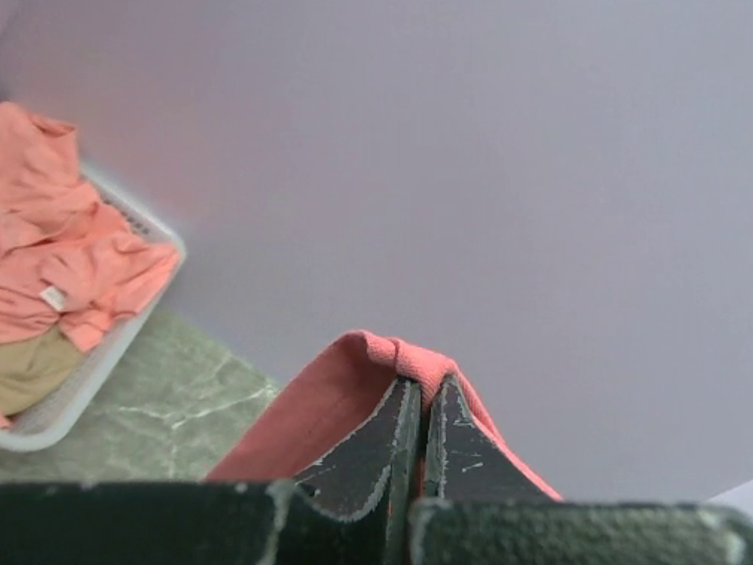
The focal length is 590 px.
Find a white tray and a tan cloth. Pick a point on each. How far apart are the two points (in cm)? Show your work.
White tray: at (45, 422), depth ~ 51.6 cm
Tan cloth: at (21, 371), depth ~ 54.8 cm
Difference in the image plane ~ 6.2 cm
Depth difference = 54.8 - 51.6 = 3.2 cm
Straight-line distance = sqrt(difference in the image plane**2 + depth difference**2) = sqrt(6.2**2 + 3.2**2) = 7.0 cm
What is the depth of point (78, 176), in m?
0.66
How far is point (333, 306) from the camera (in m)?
0.80
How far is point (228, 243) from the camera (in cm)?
74.0
